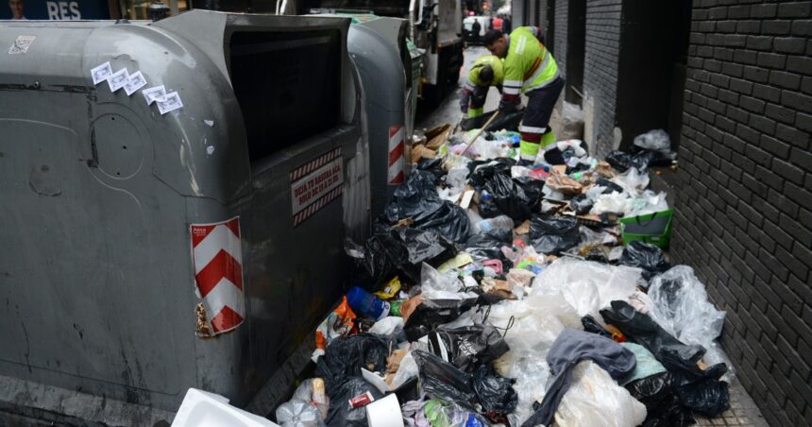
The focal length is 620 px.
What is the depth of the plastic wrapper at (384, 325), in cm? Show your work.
Edge pixels: (369, 332), (401, 317)
True size ≈ 19.4 cm
Size in pixels = √((401 − 369)² + (332 − 317)²) = 35 px
Depth = focal length × true size / size in pixels = 620 × 19.4 / 35 = 343.7 cm
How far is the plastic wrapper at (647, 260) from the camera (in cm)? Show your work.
Edge pixels: (624, 245), (666, 270)
True size ≈ 33.8 cm
Size in pixels = √((666 − 624)² + (270 − 245)²) = 49 px
Depth = focal length × true size / size in pixels = 620 × 33.8 / 49 = 427.7 cm
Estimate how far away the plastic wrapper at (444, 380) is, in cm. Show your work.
Edge pixels: (412, 352), (476, 409)
True size ≈ 39.1 cm
Size in pixels = √((476 − 412)² + (409 − 352)²) = 86 px
Depth = focal length × true size / size in pixels = 620 × 39.1 / 86 = 281.9 cm
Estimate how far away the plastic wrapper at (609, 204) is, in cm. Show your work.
Edge pixels: (593, 204), (630, 203)
True size ≈ 33.0 cm
Size in pixels = √((630 − 593)² + (204 − 203)²) = 37 px
Depth = focal length × true size / size in pixels = 620 × 33.0 / 37 = 553.0 cm
